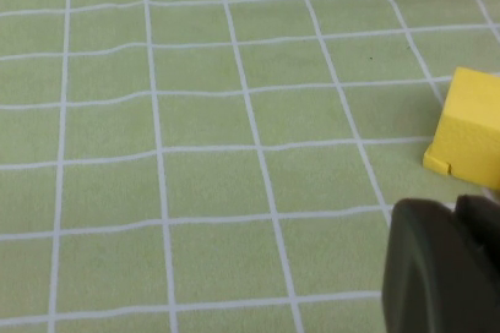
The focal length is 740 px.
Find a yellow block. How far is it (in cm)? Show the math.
Location: (484, 129)
Opposite edges: (465, 181), (499, 77)
Size in pixels = sqrt((499 - 465)^2 + (181 - 77)^2) = 109 px
Real size ≈ 5.0 cm
Distance from the camera = focal length * real size / size in pixels = 740 * 5.0 / 109 = 33.9 cm
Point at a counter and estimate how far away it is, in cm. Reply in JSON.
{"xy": [135, 129], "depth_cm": 37.9}
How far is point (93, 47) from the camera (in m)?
0.432
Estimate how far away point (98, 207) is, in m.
0.342
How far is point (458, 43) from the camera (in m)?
0.419
